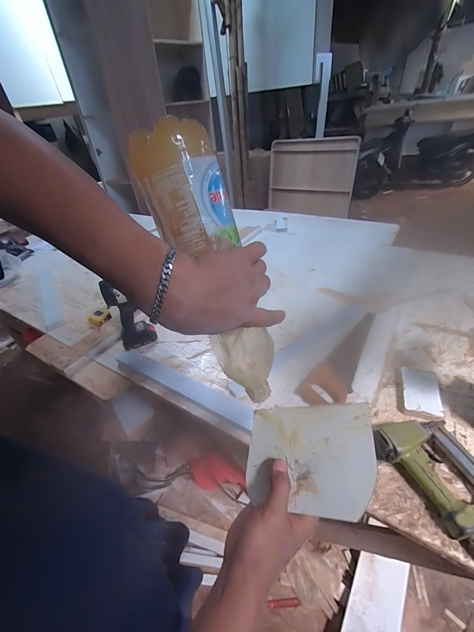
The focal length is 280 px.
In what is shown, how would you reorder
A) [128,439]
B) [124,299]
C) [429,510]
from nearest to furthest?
1. [429,510]
2. [124,299]
3. [128,439]

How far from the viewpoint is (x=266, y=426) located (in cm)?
38.0

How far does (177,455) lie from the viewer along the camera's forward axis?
51.41 inches

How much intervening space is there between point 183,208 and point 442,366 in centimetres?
84.1

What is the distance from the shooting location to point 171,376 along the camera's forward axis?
810mm

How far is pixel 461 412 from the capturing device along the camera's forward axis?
65.9 cm

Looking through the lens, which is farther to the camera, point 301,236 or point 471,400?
point 301,236

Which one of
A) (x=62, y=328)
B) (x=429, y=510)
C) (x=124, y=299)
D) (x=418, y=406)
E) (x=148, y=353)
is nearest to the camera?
(x=429, y=510)

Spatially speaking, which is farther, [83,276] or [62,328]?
[83,276]

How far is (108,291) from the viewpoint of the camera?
81.1 centimetres

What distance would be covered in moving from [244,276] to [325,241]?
4.685ft

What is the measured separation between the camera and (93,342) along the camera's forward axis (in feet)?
3.147

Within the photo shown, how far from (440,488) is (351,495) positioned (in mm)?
364

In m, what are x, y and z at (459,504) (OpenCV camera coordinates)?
(0.385, 0.327, 0.480)

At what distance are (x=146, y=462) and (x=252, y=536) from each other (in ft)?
4.147

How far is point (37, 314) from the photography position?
116.3 centimetres

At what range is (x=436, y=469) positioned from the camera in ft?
1.854

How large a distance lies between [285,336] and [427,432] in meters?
0.463

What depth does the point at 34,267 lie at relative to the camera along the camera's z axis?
5.337 feet

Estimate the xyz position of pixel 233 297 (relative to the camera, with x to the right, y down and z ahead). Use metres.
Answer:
(-0.003, -0.017, 0.248)

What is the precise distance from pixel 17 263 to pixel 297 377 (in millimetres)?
1596

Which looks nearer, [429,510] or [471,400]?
[429,510]

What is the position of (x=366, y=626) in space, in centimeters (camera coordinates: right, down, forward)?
(40.2, 96.5, 85.6)
